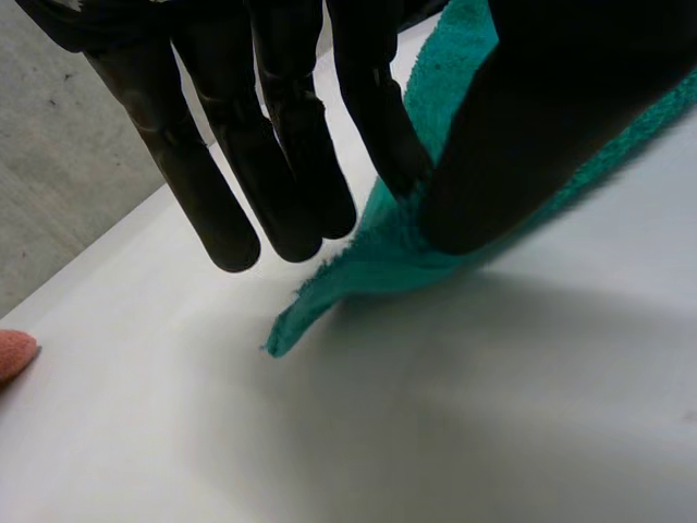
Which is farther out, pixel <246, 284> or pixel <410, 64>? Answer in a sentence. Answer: Pixel <410, 64> is farther.
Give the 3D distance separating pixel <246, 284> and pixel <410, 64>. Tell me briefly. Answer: Best guess: 266 millimeters.
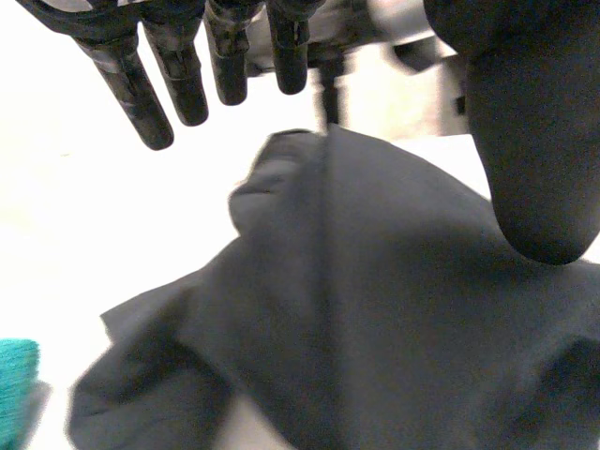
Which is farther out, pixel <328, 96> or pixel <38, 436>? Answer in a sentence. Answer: Pixel <328, 96> is farther.
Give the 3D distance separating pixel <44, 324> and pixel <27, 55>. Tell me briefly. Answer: Best guess: 422 millimeters.
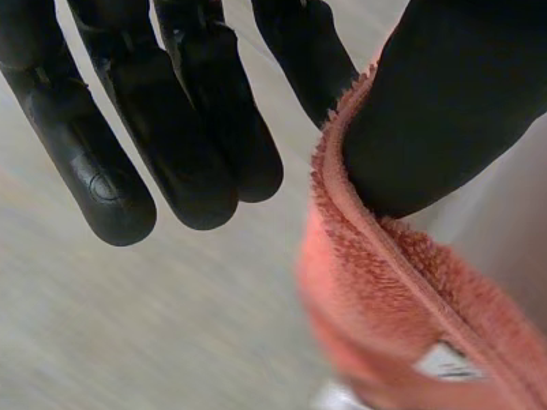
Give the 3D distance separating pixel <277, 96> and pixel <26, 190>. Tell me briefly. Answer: Best guess: 298 millimeters.
